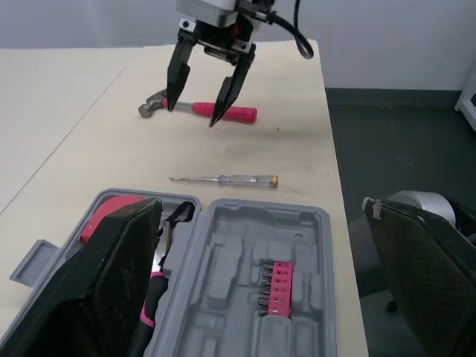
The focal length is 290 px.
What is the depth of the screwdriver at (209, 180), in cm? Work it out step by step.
True size ≈ 12.6 cm
Endpoints: (171, 180), (277, 181)
Size in pixels = √((277 - 171)² + (181 - 180)²) = 106 px
Distance = focal length × true size / size in pixels = 290 × 12.6 / 106 = 34.5 cm
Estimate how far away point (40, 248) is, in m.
0.26
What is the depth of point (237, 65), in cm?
29.6
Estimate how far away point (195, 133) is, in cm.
41.3
